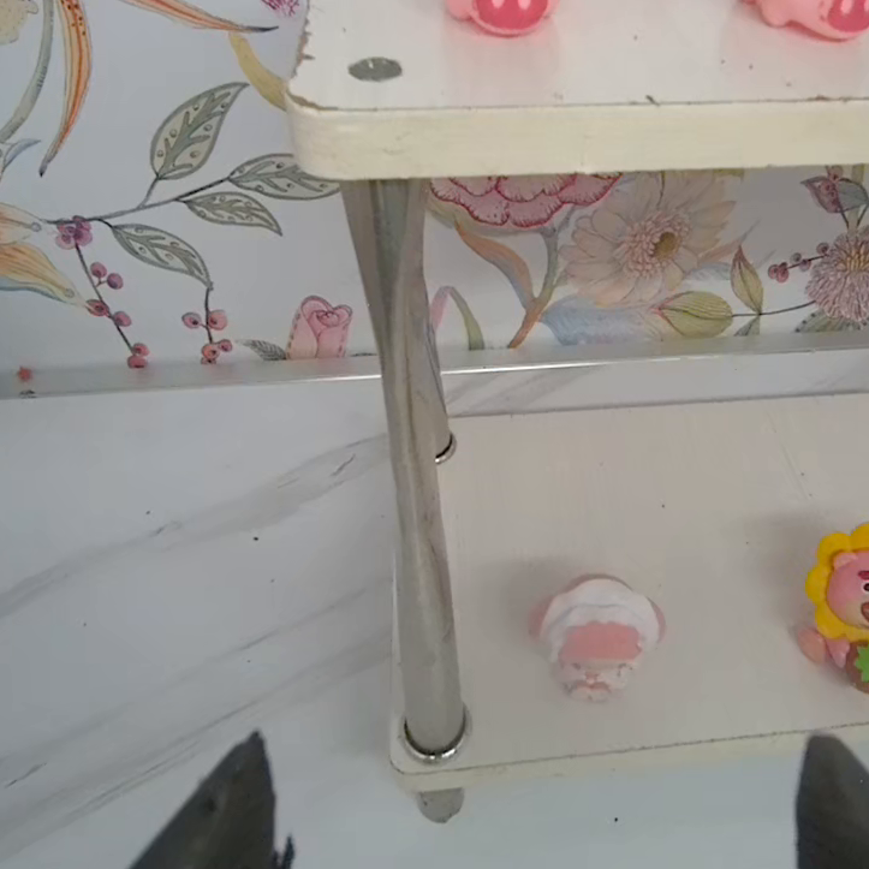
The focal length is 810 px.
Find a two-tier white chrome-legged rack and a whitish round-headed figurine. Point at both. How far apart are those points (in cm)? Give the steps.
Two-tier white chrome-legged rack: at (690, 499), depth ≈ 45.9 cm
Whitish round-headed figurine: at (594, 624), depth ≈ 33.9 cm
Gap in the image plane ≈ 6.8 cm
Depth gap = 45.9 − 33.9 = 12.0 cm
Total distance = √(gap in the image plane² + depth gap²) = √(6.8² + 12.0²) = 13.8 cm
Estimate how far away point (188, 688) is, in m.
0.434
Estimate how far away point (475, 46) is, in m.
0.194
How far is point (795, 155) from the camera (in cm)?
18.5
